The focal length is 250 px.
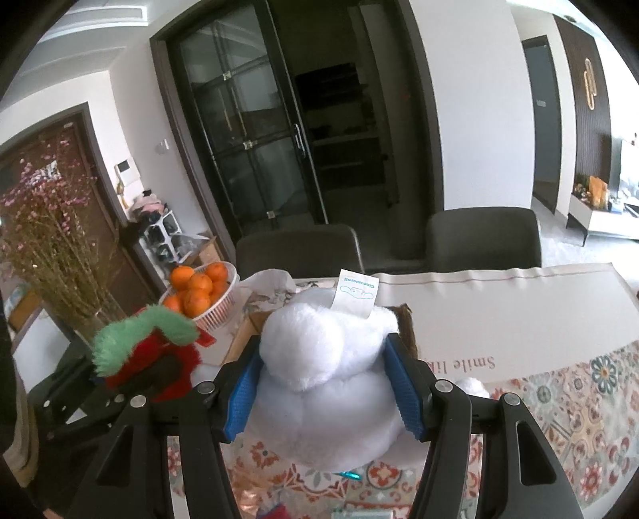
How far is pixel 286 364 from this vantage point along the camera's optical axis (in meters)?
0.087

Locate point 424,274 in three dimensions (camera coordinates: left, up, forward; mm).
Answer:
(-245, 2, 562)

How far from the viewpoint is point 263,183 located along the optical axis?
152.3cm

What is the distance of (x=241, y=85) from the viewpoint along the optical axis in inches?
43.37

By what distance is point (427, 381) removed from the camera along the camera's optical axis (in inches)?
3.04

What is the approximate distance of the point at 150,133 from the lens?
123.7 centimetres

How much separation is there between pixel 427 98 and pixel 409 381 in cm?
130.6

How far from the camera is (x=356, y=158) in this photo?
2872 mm

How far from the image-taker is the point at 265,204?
5.319 feet

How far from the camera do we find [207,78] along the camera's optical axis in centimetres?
107.2

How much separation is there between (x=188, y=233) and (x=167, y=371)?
195.2 centimetres

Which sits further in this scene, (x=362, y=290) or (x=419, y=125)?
(x=419, y=125)

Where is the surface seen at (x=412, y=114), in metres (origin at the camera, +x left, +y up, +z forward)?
(-0.515, 0.925, 1.135)

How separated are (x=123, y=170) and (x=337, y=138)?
7.904 ft

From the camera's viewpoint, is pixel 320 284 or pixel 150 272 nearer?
pixel 320 284

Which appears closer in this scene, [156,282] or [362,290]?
[362,290]

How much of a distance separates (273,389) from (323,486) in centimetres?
29.9
